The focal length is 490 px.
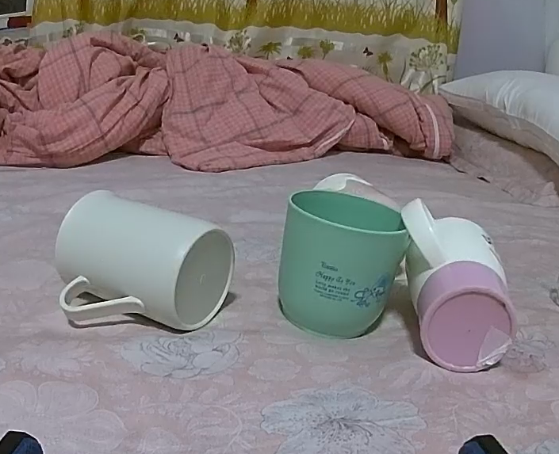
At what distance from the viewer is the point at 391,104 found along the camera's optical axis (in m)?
1.156

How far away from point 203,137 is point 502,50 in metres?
1.036

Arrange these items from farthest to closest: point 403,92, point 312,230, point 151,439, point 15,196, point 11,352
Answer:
point 403,92, point 15,196, point 312,230, point 11,352, point 151,439

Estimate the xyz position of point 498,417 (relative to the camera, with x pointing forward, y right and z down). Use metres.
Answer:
(0.236, 0.124, 0.101)

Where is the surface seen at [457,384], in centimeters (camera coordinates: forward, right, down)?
(27.1, 11.0, 9.2)

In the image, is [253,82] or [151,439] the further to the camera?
[253,82]

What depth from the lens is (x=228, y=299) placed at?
376mm

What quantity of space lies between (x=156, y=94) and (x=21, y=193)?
428 millimetres

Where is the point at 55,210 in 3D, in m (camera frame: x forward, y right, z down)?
(0.577, -0.284, -0.028)

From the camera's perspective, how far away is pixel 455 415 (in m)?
0.237

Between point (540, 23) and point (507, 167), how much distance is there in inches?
29.78

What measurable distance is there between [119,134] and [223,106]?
235 mm

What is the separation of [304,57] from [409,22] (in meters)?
0.310

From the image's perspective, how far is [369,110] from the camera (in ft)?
3.787

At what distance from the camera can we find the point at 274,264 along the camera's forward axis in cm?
45.7

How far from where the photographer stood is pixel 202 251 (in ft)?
1.019

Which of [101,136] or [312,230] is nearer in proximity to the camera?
[312,230]

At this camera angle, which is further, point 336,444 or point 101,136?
point 101,136

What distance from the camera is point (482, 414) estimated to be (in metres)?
0.238

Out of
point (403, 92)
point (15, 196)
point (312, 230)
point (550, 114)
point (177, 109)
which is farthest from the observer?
point (403, 92)

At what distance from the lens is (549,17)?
1372mm

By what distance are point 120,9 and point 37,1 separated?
0.247 meters

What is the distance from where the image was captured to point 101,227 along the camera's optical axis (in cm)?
32.0
